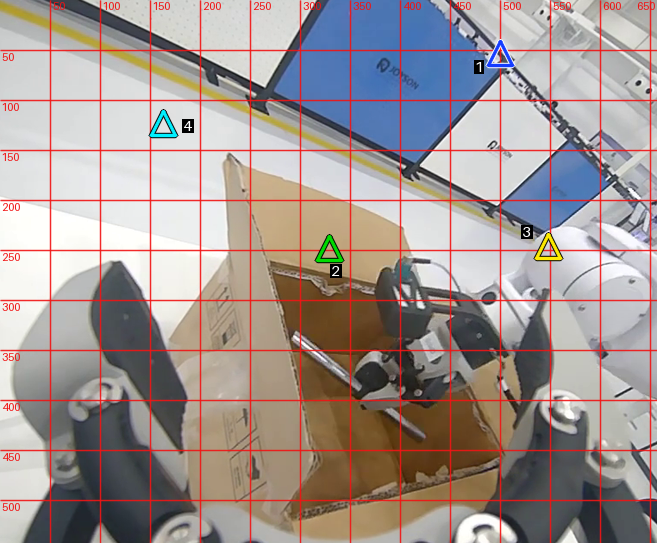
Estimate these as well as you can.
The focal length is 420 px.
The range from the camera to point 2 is 0.5m.
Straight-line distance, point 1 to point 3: 2.9m.
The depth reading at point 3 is 0.4m.
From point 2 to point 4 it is 1.7m.
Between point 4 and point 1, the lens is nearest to point 4.
